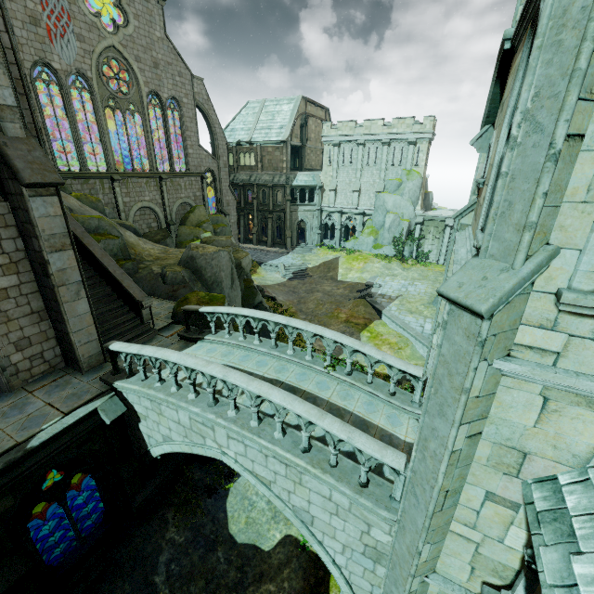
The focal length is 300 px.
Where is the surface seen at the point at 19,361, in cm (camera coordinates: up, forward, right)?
(-200, 923, -864)

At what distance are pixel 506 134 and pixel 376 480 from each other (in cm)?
740

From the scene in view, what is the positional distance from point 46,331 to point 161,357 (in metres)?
5.03

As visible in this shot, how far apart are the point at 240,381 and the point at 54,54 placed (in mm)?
27968

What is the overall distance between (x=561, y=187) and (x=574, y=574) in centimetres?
386

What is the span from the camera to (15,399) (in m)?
8.90

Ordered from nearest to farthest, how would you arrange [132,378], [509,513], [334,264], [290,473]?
[509,513] → [290,473] → [132,378] → [334,264]

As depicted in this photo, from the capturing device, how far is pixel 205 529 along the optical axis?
1119 centimetres

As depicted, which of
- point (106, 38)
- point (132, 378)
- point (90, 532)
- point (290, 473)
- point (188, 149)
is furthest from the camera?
point (188, 149)

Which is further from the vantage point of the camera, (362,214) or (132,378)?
(362,214)

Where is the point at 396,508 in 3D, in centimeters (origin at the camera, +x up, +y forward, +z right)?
(-417, 587, 197)

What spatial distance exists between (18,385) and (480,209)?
14.3 m

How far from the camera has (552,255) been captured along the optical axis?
3055mm

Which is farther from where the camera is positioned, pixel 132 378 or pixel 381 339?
pixel 381 339

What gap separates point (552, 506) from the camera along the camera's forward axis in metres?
3.62

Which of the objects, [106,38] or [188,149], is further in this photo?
[188,149]

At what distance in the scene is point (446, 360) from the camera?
12.6 ft

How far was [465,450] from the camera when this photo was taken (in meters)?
4.20

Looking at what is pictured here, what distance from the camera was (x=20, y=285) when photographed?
8906 millimetres

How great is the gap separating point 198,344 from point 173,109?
2874cm

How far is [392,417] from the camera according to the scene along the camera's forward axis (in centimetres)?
837

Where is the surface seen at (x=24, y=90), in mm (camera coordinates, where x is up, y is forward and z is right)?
(5543, 7973, -7312)

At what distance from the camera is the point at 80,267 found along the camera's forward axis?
9.28 metres
